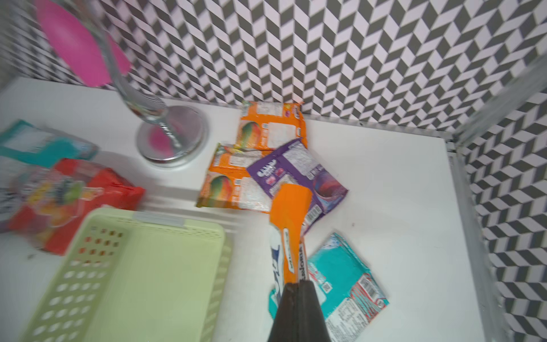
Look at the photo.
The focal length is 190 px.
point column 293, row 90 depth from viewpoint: 0.432 m
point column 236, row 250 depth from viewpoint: 0.349 m
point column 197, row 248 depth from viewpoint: 0.346 m
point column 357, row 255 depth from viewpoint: 0.357 m
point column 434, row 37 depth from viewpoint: 0.317 m
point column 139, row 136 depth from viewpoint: 0.415 m
